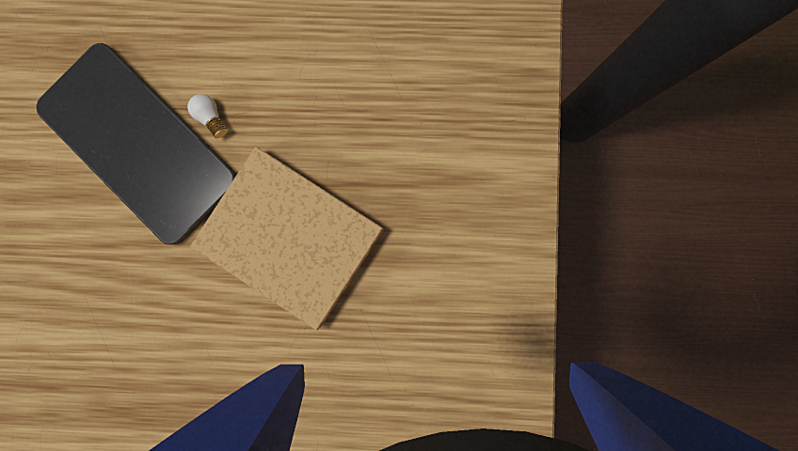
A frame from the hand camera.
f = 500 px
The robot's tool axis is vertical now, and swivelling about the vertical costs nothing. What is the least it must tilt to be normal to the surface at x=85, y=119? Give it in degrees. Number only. 0
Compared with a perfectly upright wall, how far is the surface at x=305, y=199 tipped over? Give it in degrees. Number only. 90
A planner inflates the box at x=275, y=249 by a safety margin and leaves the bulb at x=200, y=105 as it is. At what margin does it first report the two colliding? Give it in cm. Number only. 3
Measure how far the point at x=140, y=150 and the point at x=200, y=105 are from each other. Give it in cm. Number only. 6
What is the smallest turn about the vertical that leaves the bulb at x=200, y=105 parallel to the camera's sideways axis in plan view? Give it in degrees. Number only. 54
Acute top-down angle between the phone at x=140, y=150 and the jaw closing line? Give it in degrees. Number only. 45
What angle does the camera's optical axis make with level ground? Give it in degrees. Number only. 87
